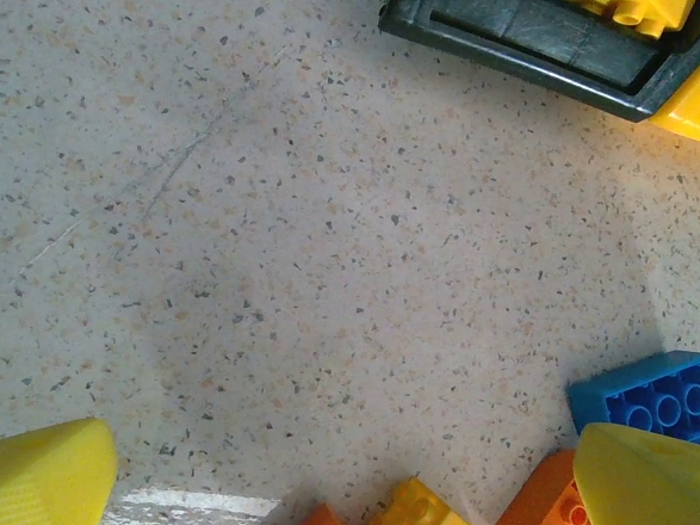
Input: Suppose the blue brick @ (654, 402) was the goal and the gripper had been traveling to the right as the camera sees it. Has it stopped short or overshot?
Output: Stopped short.
Input: Cutting the print down the middle and keeping only the left piece, would you still have most of the blue brick @ (654, 402)?
Output: No.
